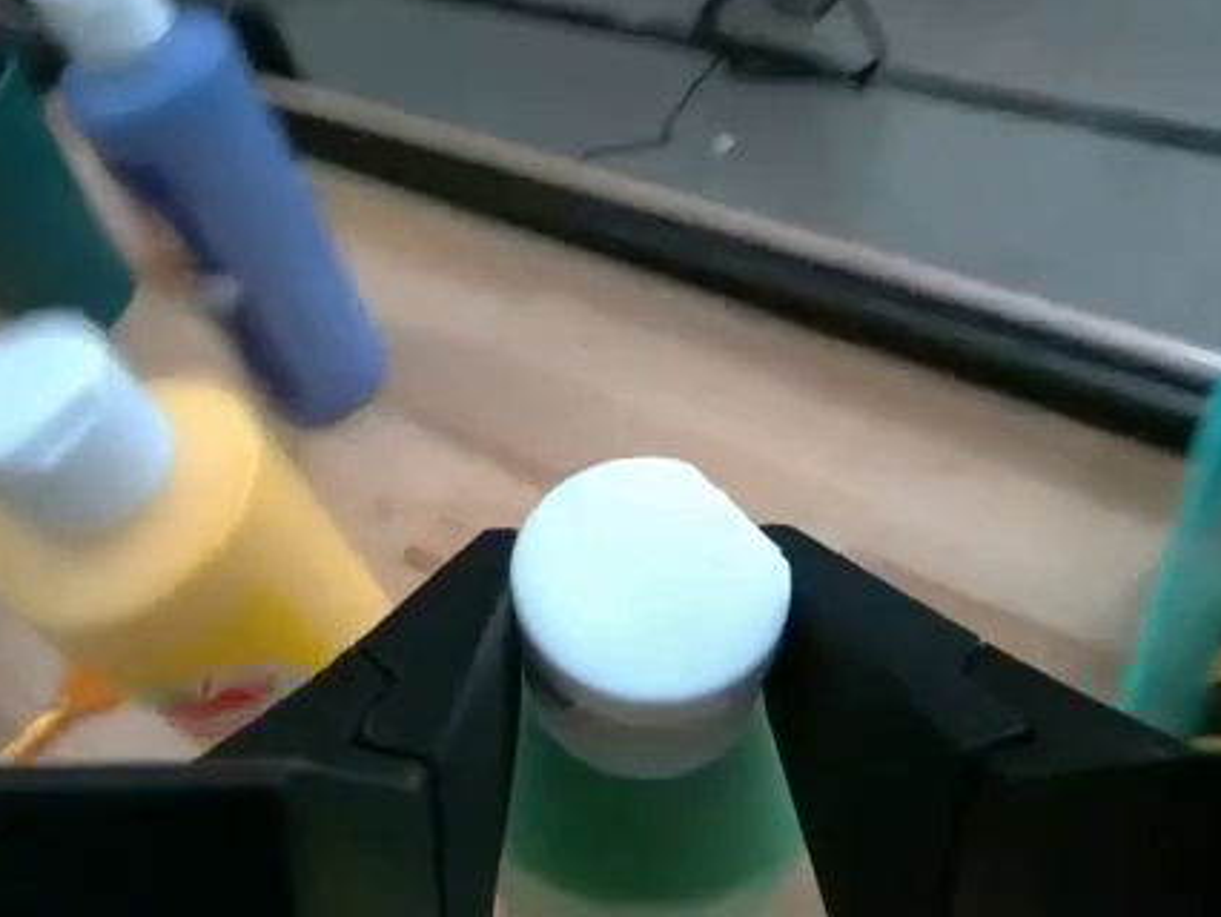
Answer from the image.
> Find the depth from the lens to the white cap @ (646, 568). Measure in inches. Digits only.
3.5
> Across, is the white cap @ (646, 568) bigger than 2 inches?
No.
